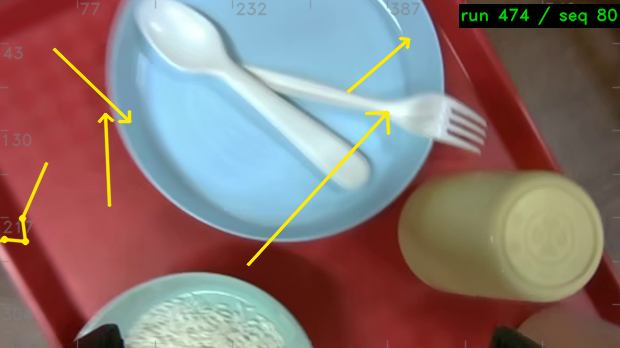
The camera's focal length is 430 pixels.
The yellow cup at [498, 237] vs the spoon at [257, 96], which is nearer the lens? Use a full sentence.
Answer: Checking the yellow cup at [498, 237] against the spoon at [257, 96], the one with less depth is the yellow cup.
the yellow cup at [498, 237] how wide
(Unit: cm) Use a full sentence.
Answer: Edge to edge, the yellow cup at [498, 237] spans 6 centimeters.
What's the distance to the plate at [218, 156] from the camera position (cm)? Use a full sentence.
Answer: By my estimate, the plate at [218, 156] is 24 centimeters from the camera.
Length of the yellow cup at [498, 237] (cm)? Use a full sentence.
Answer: Tip to tip, the yellow cup at [498, 237] measures about 10 centimeters.
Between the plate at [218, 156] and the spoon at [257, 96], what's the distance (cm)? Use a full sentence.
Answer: The spoon at [257, 96] lies at a distance from the plate at [218, 156] of about 4 centimeters.
